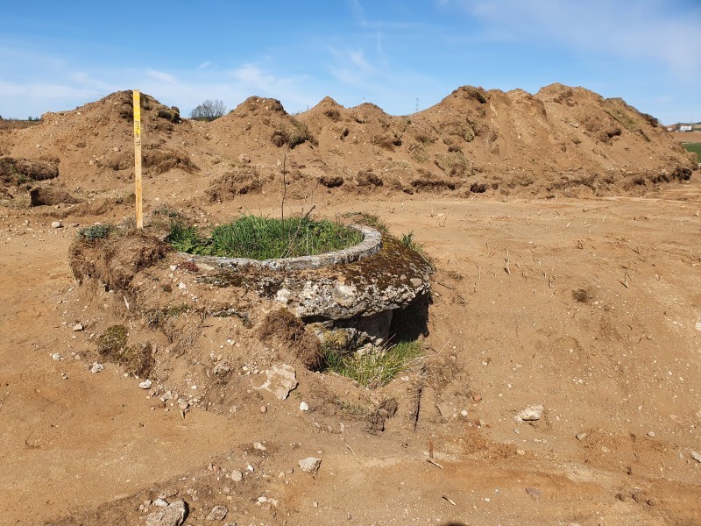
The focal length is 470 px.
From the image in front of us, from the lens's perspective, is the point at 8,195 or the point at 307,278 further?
the point at 8,195

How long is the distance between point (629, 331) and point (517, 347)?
152 centimetres

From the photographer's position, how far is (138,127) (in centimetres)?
535

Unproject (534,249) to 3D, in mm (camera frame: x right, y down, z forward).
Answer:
(3212, -238, 8180)

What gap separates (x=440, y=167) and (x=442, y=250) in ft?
32.2

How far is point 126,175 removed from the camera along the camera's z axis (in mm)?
12477

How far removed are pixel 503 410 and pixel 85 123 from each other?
1434cm

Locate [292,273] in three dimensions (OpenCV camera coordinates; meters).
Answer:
(-0.59, 0.10, 4.71)

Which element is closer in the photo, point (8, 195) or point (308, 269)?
point (308, 269)

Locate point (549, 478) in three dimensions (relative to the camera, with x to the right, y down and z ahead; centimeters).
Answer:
(160, 172, 375)

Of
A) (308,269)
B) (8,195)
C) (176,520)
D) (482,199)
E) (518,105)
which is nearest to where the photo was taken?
(176,520)

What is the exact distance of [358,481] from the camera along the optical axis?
336 cm

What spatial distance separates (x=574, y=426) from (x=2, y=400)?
524cm

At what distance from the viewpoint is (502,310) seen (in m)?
6.20

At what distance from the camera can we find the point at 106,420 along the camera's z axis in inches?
149

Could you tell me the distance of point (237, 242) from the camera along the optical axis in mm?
5434

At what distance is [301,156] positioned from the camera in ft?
50.5

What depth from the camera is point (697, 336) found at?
5902mm

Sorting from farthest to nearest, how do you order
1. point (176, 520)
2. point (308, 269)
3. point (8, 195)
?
point (8, 195) → point (308, 269) → point (176, 520)

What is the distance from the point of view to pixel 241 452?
3.45 metres

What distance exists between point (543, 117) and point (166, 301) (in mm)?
21539

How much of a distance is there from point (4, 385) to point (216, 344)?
1845 mm

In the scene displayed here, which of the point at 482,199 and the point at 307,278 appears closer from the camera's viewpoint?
the point at 307,278
